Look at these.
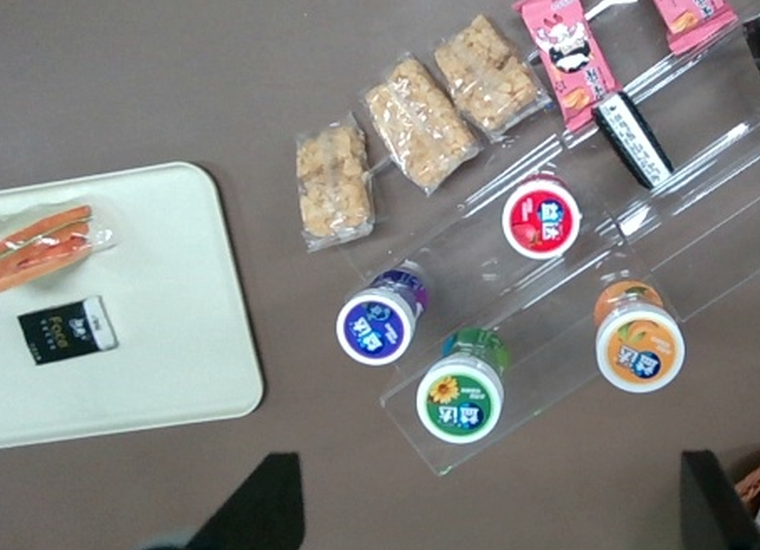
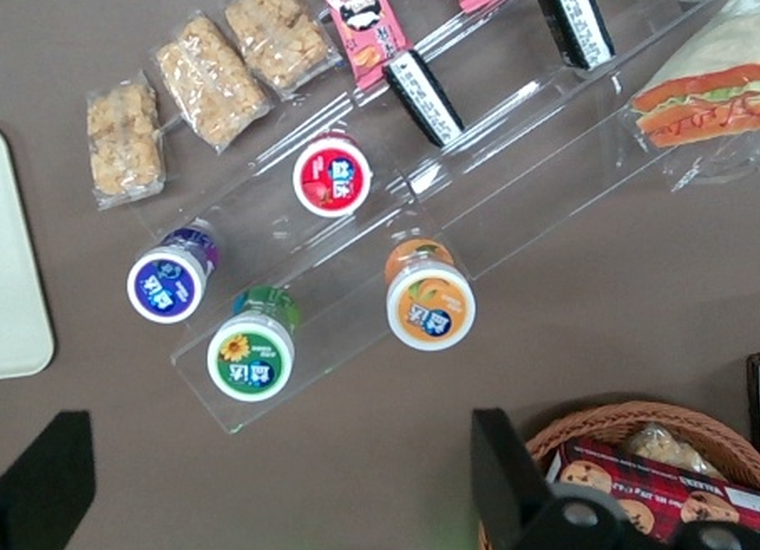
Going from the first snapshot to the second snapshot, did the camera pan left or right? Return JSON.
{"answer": "right"}
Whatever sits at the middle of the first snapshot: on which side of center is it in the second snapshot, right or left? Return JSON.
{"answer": "left"}
